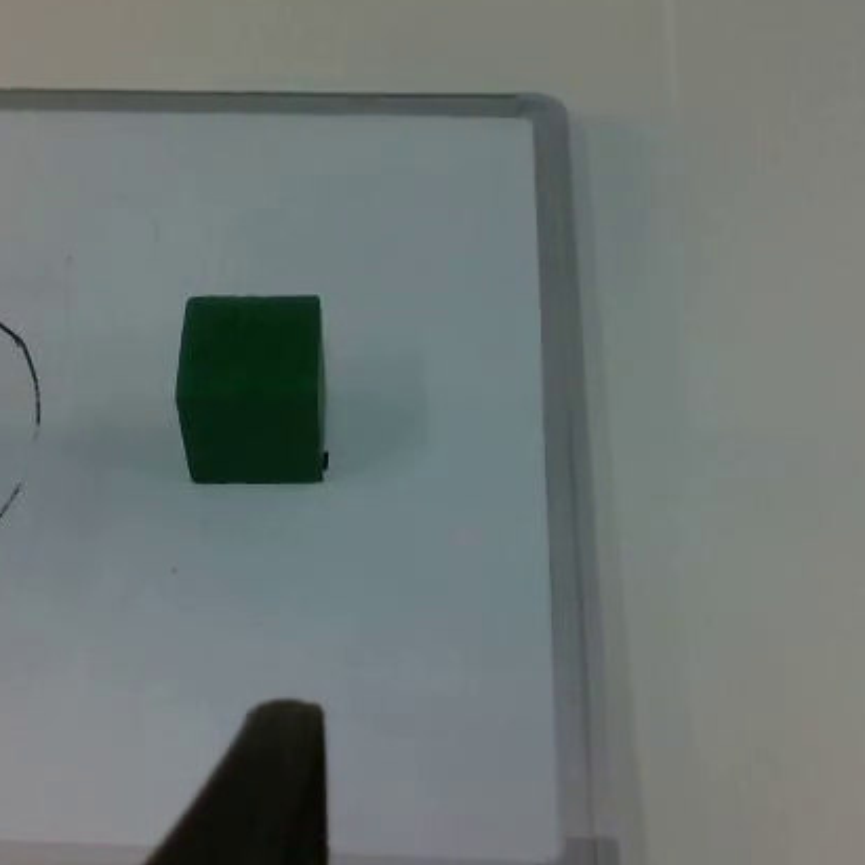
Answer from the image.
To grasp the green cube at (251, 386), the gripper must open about 2.0 inches.
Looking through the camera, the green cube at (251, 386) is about 17.0 inches away.
